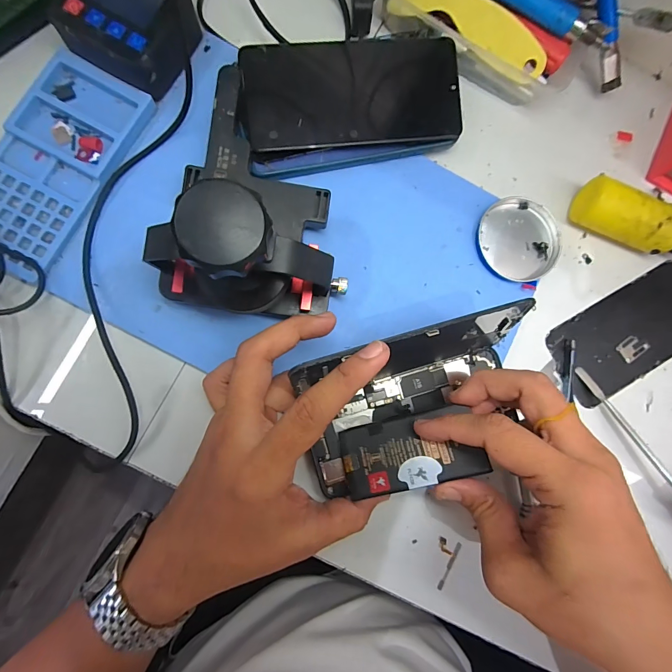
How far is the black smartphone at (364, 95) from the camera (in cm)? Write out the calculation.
Opposite edges: (242, 101), (458, 85)
Real size parallel to the image plane ≈ 15.9 cm
Size in pixels = √((458 − 242)² + (101 − 85)²) = 217 px
Focal length ≈ 360 px
Depth = focal length × real size ÷ size in pixels = 360 × 15.9 ÷ 217 = 26.4 cm
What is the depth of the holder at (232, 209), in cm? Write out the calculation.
Opposite edges: (237, 65), (237, 314)
Real size parallel to the image plane ≈ 14.8 cm
Size in pixels = 314 − 65 = 249 px
Depth = focal length × real size ÷ size in pixels = 360 × 14.8 ÷ 249 = 21.4 cm
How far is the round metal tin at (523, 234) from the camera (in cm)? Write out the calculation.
Opposite edges: (518, 197), (518, 282)
Real size parallel to the image plane ≈ 6.7 cm
Size in pixels = 282 − 197 = 85 px
Depth = focal length × real size ÷ size in pixels = 360 × 6.7 ÷ 85 = 28.4 cm
